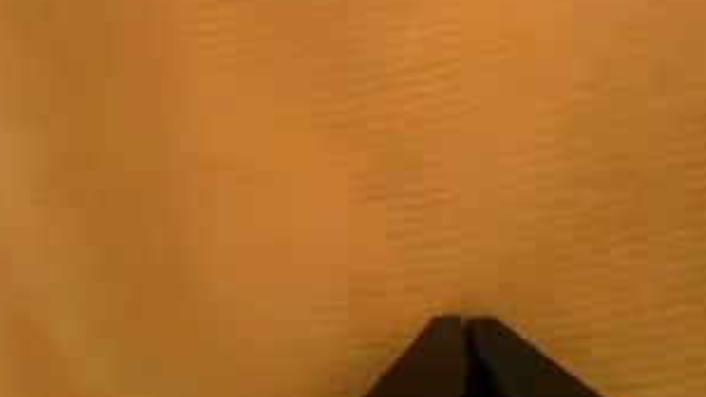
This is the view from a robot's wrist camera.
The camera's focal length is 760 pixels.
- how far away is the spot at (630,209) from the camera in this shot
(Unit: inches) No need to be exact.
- ~4 inches.
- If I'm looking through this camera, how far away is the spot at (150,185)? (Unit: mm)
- ~123 millimetres.
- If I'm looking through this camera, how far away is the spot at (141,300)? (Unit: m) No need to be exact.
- ~0.12 metres.
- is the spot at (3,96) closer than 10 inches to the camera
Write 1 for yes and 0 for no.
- 1
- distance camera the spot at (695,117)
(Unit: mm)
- ~109 millimetres.
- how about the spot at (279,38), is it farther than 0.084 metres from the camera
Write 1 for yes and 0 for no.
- 1
